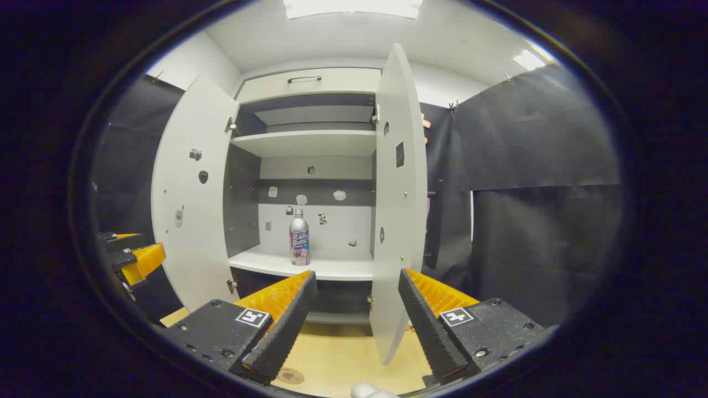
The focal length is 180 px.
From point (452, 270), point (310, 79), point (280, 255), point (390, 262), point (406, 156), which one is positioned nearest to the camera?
point (406, 156)

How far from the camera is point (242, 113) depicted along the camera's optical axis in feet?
1.560

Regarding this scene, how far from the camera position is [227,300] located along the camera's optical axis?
0.403 m

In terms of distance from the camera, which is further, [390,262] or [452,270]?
[452,270]

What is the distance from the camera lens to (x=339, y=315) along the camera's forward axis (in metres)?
0.554

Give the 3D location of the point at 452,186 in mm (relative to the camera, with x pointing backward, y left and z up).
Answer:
(-1036, -640, 126)

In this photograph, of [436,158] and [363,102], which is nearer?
[363,102]

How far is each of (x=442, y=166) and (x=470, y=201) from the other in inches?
13.30

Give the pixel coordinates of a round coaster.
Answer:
(290, 377)

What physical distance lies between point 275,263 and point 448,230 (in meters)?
1.025

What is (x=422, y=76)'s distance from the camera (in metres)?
1.047

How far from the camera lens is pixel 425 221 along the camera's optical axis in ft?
0.674

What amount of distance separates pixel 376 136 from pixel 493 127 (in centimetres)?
80.4

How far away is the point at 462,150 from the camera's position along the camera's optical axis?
3.257 feet

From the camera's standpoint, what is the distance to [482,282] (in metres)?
0.734

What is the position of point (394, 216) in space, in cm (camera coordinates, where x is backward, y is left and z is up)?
(-30.2, -6.9, -2.6)

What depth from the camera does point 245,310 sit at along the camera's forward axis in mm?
65

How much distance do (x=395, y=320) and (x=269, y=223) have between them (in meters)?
0.697

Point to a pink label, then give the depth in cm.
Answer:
(300,238), 55.5 cm
